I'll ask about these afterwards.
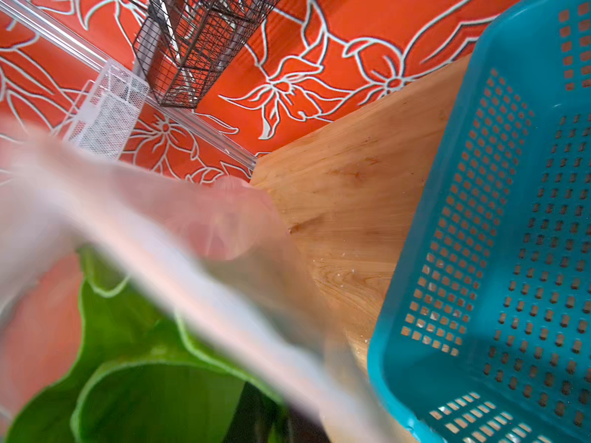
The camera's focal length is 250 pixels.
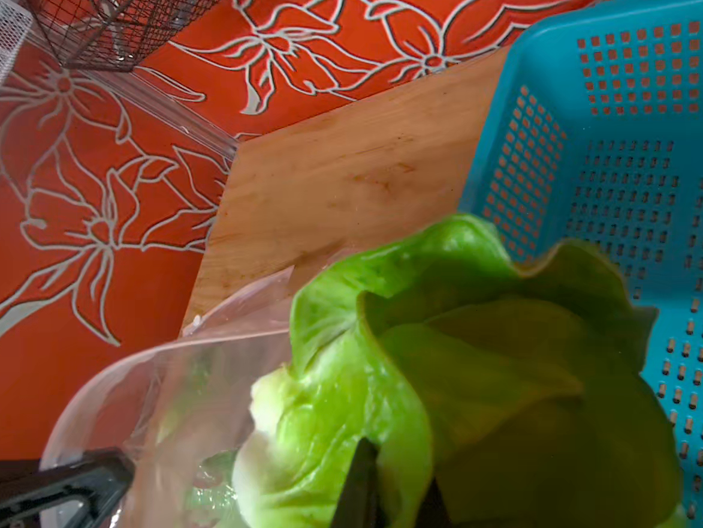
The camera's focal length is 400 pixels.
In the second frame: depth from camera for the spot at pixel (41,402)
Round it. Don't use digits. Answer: twenty-six inches
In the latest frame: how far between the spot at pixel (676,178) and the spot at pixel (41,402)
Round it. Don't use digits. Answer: thirty-three inches
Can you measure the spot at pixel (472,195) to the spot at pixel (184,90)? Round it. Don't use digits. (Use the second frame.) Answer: twenty-five inches
